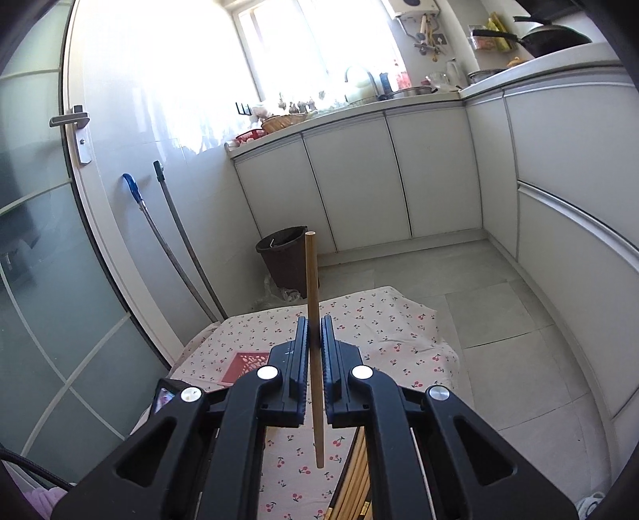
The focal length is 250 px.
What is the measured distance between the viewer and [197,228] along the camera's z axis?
2.977 ft

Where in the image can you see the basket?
[247, 366]

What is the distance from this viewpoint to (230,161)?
3.832 feet

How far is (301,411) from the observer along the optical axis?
0.064 meters

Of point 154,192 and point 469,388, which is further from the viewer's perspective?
point 154,192

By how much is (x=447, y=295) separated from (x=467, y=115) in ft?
2.724

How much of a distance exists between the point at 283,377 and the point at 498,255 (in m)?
1.262

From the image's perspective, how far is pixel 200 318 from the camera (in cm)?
83.8

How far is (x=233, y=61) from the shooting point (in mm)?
1226

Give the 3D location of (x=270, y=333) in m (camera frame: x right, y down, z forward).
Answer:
(-0.105, 0.164, 0.563)

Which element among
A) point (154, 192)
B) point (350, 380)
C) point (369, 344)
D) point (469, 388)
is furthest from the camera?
point (154, 192)

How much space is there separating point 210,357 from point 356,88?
1.584m

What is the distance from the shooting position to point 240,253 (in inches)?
45.87

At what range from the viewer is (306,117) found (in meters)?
1.199

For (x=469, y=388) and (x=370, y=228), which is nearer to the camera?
(x=469, y=388)

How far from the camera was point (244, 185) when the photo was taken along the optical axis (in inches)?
49.07

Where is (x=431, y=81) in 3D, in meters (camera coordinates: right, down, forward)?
(0.684, -1.074, 1.022)

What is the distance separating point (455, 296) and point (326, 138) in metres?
0.889
